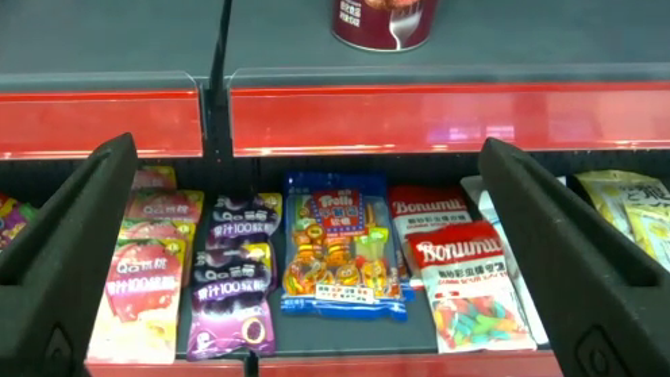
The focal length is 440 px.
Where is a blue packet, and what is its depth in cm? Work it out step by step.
Location: (339, 280)
Opposite edges: (288, 243), (396, 247)
Size in the image = √((396 - 288)² + (247 - 243)²) = 108 px
Physical size ≈ 15.6 cm
Distance from the camera = focal length · physical size / size in the image = 440 · 15.6 / 108 = 63.6 cm
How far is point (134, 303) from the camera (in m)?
0.61
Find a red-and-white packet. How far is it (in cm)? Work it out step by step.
Location: (474, 306)
Opposite edges: (453, 225), (487, 349)
Size in the image = √((487 - 453)² + (349 - 225)²) = 129 px
Physical size ≈ 16.9 cm
Distance from the camera = focal length · physical size / size in the image = 440 · 16.9 / 129 = 57.6 cm
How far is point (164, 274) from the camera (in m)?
0.63
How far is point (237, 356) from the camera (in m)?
0.56
